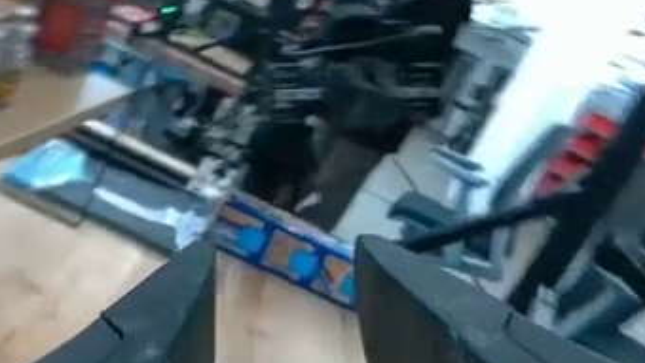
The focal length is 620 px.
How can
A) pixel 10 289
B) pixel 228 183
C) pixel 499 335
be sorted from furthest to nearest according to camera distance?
1. pixel 228 183
2. pixel 10 289
3. pixel 499 335

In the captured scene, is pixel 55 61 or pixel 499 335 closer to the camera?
pixel 499 335

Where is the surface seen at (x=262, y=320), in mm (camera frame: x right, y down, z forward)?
(-60, 135, 604)

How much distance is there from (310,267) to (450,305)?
25.52 inches

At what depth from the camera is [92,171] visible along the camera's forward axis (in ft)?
2.295

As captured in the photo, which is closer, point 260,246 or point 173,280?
point 173,280

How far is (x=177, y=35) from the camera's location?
245.1cm

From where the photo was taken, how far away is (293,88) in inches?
24.68

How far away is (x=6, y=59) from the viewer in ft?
1.057

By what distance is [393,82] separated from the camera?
0.590 m

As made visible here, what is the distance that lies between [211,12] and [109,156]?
2.016 metres

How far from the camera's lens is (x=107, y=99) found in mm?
483

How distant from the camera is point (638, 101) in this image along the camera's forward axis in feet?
2.478

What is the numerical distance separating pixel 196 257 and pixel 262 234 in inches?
24.39

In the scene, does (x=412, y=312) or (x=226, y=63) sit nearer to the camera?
(x=412, y=312)

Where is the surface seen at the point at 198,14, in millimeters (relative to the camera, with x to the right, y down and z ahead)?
(-549, -737, 2634)

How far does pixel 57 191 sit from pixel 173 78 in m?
1.912

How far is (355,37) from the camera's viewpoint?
63.0cm

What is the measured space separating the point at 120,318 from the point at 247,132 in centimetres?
71.0

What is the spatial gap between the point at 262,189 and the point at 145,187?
0.149 m

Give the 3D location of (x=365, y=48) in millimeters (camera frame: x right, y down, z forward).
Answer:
(41, -133, 623)

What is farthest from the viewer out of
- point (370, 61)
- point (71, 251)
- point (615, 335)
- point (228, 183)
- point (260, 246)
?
point (615, 335)

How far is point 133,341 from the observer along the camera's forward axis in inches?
2.57
